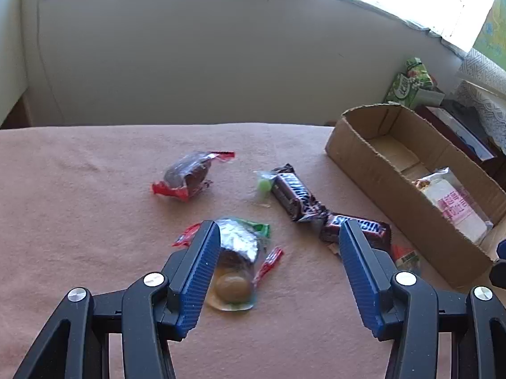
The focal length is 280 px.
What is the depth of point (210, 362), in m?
0.144
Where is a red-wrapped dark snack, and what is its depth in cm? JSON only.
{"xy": [185, 178], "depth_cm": 22.7}
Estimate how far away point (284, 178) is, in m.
0.284
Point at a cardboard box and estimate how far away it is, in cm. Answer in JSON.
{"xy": [386, 163], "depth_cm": 27.7}
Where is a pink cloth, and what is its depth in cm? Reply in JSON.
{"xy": [264, 373], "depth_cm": 14.7}
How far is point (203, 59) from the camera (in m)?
0.655
